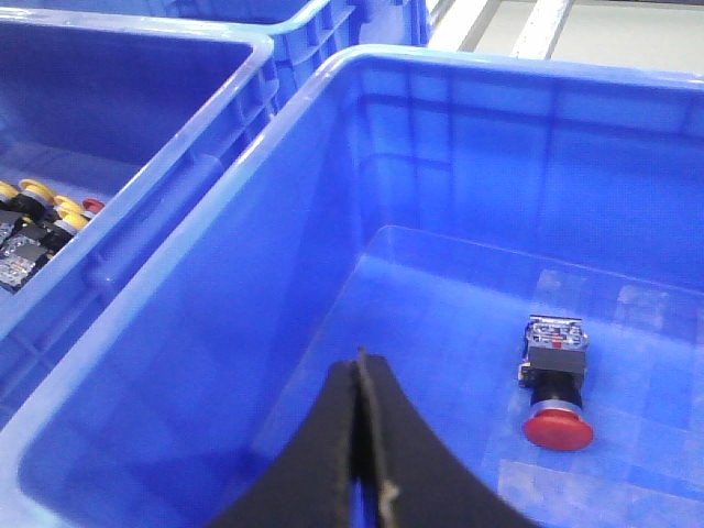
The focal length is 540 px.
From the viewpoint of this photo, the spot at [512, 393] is 13 inches away.
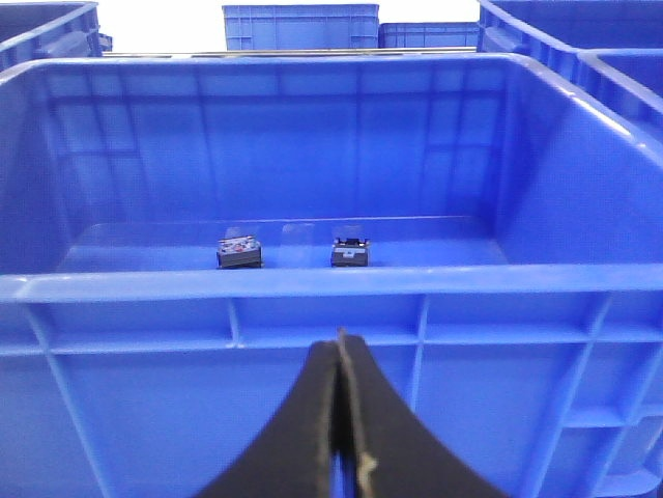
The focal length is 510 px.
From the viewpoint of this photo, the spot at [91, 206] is 19 inches away.
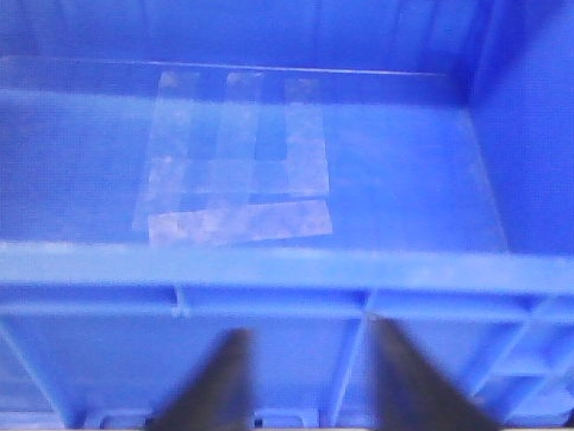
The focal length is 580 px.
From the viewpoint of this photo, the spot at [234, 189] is 16 inches away.
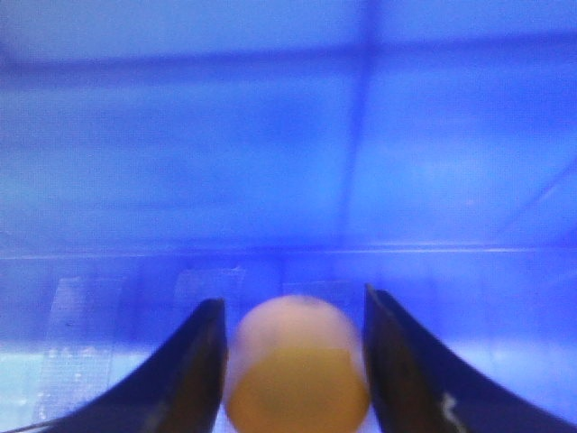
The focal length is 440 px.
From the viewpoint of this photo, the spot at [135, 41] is 4 inches away.
